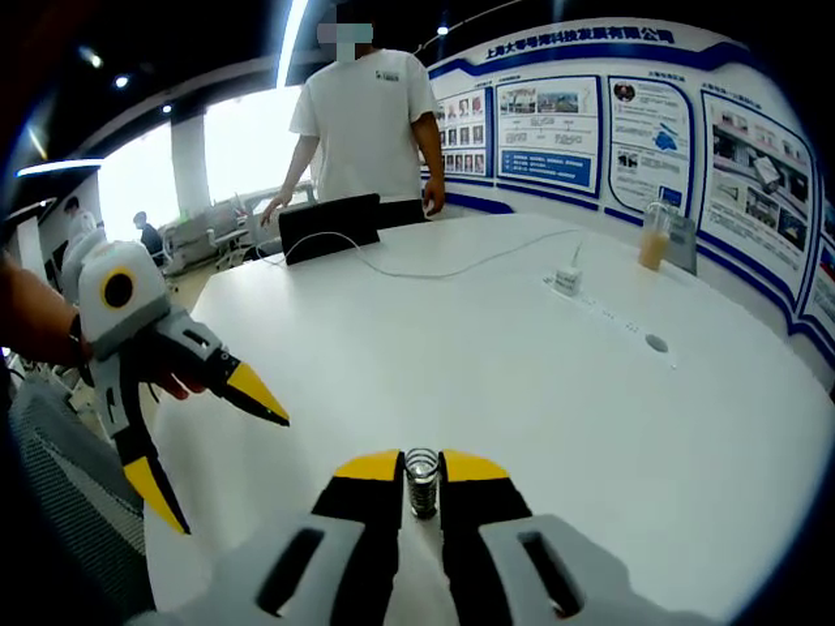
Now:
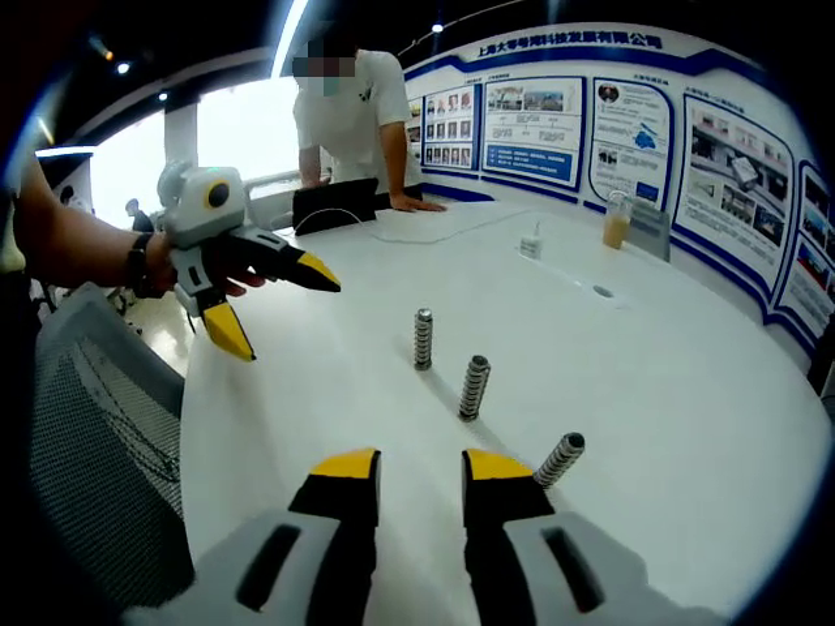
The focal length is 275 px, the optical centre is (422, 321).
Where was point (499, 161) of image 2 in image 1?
[514, 167]
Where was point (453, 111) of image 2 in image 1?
[464, 116]
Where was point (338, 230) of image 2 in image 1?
[333, 257]
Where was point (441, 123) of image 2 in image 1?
[453, 129]
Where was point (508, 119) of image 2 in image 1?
[521, 122]
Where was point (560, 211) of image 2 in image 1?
[582, 221]
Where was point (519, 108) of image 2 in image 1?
[533, 111]
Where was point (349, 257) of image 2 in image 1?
[343, 298]
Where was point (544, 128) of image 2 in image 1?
[560, 131]
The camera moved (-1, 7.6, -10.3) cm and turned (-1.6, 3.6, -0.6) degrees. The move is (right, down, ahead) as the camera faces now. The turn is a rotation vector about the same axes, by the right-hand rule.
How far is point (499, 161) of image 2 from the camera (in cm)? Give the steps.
Match in image 1: (514, 167)
Lens distortion: too large to triangulate
Estimated depth ≈ 244.5 cm
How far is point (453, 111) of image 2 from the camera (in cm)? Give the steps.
Match in image 1: (464, 116)
Lens distortion: too large to triangulate
Estimated depth ≈ 264.6 cm
